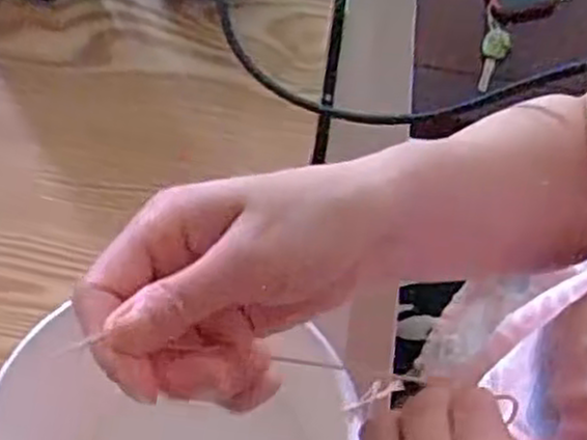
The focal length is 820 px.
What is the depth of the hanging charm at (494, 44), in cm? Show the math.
Edges: (491, 7), (478, 91)
Real size ≈ 9.9 cm
Size in the image = √((491 − 478)² + (91 − 7)²) = 85 px
Distance from the camera = focal length × real size / size in the image = 820 × 9.9 / 85 = 95.5 cm
